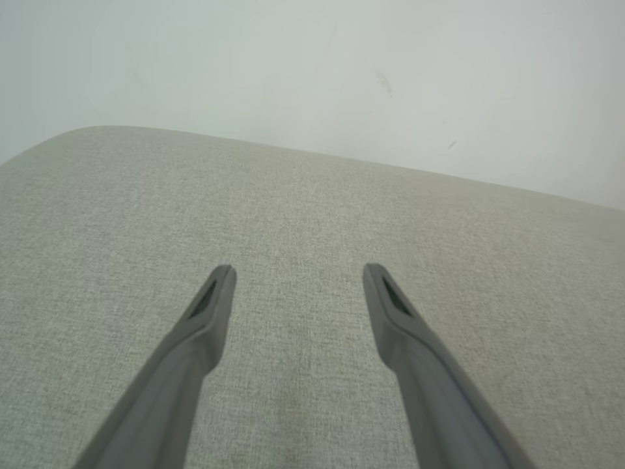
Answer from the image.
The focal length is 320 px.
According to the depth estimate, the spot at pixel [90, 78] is 53 cm from the camera.
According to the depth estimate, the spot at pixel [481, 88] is 56 cm from the camera.
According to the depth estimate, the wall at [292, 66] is 53 cm from the camera.
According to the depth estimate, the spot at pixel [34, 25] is 47 cm from the camera.
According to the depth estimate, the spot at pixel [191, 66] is 52 cm from the camera.
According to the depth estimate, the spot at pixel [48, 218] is 23 cm from the camera.
